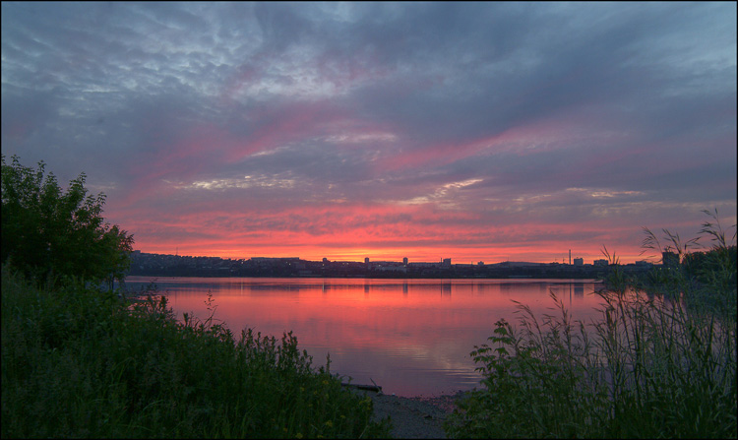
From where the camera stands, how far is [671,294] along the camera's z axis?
6.47 metres

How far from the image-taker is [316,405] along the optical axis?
659 centimetres

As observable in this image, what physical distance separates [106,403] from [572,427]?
558 cm

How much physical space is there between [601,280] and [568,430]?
2.53 meters

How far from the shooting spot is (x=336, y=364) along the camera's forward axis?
2025 cm

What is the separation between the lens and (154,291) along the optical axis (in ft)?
29.6

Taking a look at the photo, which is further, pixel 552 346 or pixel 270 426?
pixel 552 346

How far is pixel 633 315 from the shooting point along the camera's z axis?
652 cm

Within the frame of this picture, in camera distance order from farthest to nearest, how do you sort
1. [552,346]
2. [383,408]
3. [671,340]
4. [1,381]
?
[383,408] > [552,346] > [671,340] > [1,381]

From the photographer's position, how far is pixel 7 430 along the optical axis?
4.70 metres

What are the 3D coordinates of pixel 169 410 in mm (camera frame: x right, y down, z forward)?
(-2337, 2239, 5523)

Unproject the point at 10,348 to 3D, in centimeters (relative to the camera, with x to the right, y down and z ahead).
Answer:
(-446, 160, 586)

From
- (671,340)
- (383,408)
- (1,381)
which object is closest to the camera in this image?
(1,381)

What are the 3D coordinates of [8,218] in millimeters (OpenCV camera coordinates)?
(-12362, -67, 16141)

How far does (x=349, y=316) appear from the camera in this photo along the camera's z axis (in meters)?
41.7

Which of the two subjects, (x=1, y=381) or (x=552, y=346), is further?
(x=552, y=346)

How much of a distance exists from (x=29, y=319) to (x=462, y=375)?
15274 millimetres

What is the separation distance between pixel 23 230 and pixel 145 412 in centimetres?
1452

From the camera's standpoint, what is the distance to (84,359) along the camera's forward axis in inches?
247

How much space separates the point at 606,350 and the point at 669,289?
121cm

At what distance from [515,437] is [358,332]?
26402 millimetres

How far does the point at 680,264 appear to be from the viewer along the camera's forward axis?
21.8 feet

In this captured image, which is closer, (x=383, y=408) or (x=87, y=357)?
(x=87, y=357)
